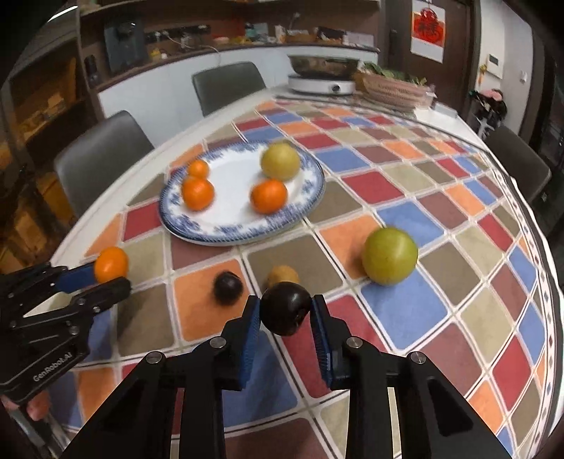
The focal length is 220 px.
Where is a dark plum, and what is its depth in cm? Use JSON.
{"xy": [285, 307], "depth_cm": 10.9}
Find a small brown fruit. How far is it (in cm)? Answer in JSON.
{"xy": [282, 275], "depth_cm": 16.3}
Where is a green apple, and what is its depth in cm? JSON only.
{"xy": [390, 255], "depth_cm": 15.1}
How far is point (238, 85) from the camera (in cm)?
74.0
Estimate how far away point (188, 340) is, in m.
0.153
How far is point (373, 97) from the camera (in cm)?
56.0
